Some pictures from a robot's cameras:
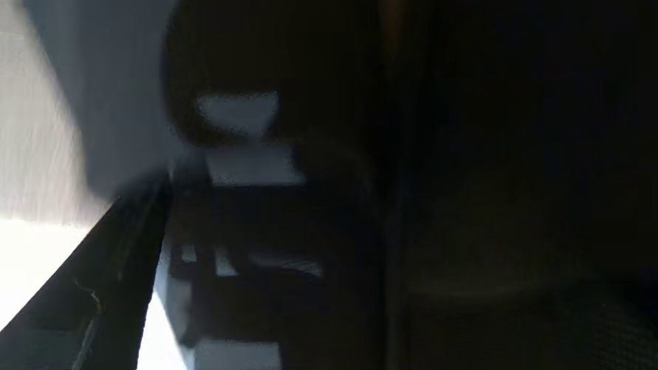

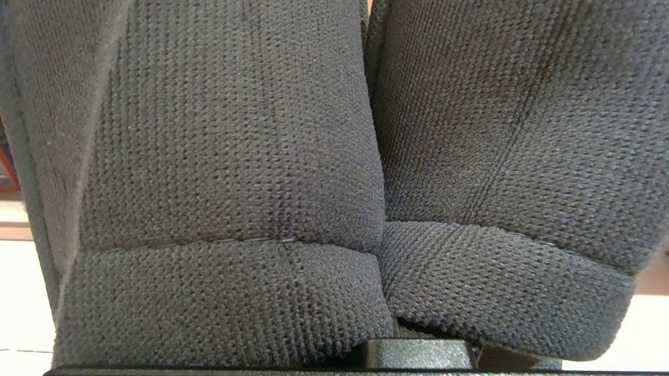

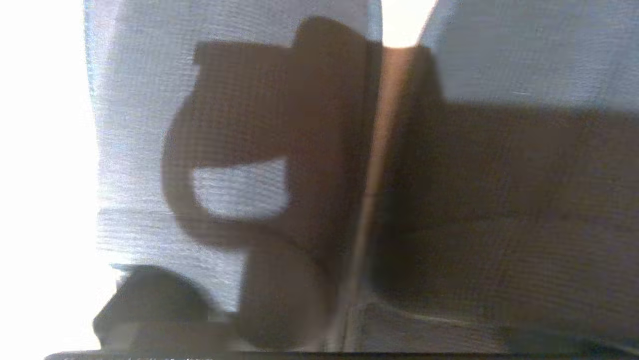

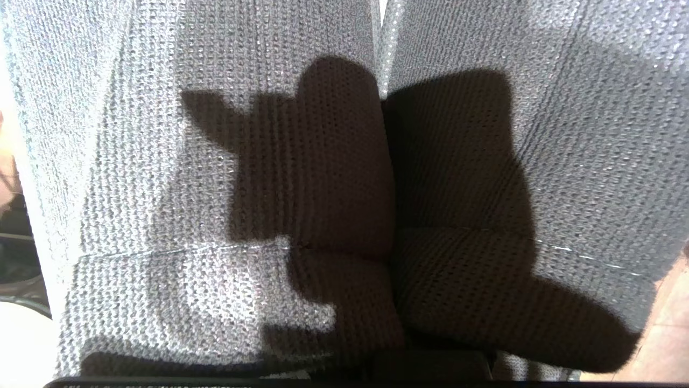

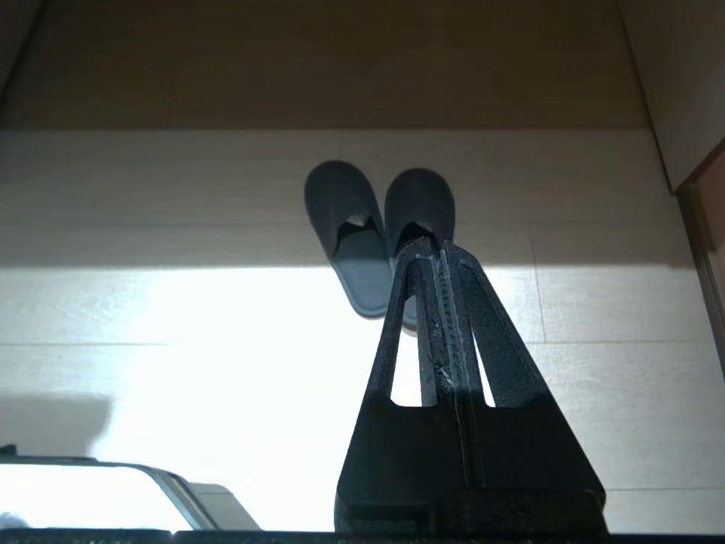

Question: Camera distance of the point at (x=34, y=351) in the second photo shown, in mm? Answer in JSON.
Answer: {"result_mm": 671}

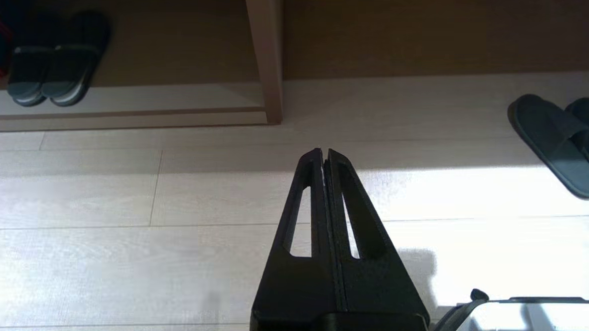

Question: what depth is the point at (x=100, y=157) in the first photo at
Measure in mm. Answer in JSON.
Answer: {"result_mm": 137}

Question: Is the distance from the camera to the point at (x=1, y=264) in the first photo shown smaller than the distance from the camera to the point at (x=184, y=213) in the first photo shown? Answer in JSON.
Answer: {"result": false}

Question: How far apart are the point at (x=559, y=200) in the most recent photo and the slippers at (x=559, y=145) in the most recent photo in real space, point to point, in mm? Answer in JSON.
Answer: {"result_mm": 122}

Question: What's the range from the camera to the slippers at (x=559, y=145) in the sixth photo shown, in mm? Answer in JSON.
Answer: {"result_mm": 712}

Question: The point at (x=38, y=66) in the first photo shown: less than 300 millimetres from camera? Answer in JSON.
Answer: {"result": true}

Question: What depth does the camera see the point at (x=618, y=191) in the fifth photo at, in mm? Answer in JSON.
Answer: {"result_mm": 774}

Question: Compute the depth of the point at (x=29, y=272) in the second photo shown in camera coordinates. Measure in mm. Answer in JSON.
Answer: {"result_mm": 790}

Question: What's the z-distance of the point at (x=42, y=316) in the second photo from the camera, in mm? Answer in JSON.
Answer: {"result_mm": 720}

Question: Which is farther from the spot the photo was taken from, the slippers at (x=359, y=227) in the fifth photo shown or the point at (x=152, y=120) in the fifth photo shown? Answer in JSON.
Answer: {"result": "point at (x=152, y=120) in the fifth photo shown"}

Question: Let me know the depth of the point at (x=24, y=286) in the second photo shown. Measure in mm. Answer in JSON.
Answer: {"result_mm": 767}

